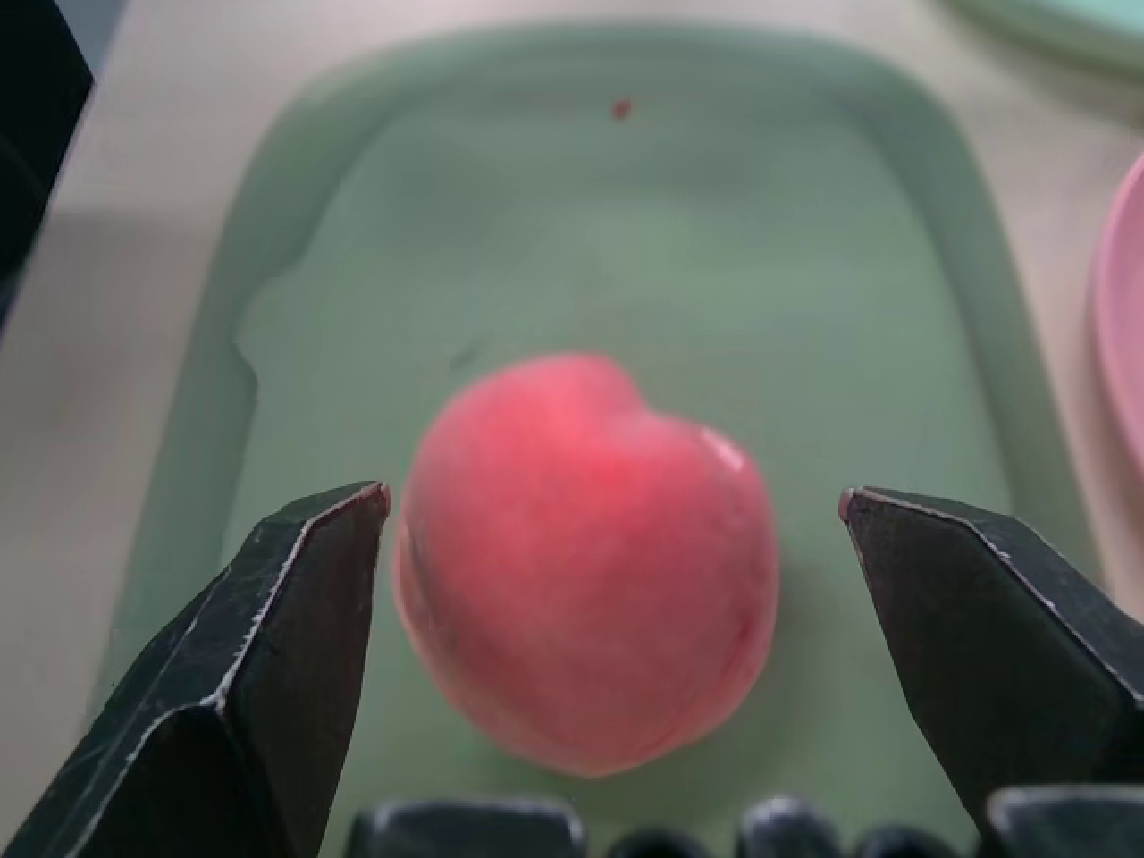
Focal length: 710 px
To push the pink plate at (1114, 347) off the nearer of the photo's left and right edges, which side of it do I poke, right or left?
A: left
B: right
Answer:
A
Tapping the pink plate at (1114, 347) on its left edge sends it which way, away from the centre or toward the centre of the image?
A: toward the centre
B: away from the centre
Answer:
B
